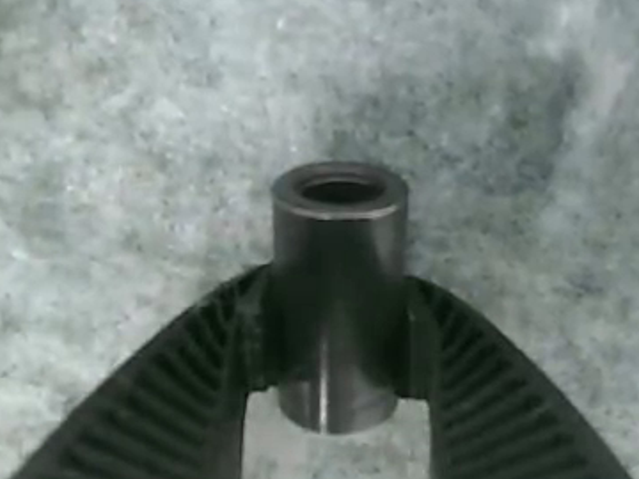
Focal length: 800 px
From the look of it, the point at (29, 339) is 0.14 meters from the camera.
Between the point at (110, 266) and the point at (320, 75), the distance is 0.05 meters.
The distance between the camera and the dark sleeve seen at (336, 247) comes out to 0.11 meters.
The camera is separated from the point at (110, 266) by 0.14 meters.
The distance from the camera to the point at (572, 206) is 0.13 meters.
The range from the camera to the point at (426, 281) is 0.12 meters.
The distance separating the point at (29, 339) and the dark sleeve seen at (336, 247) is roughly 0.06 meters.
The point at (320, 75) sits 0.13 meters from the camera.
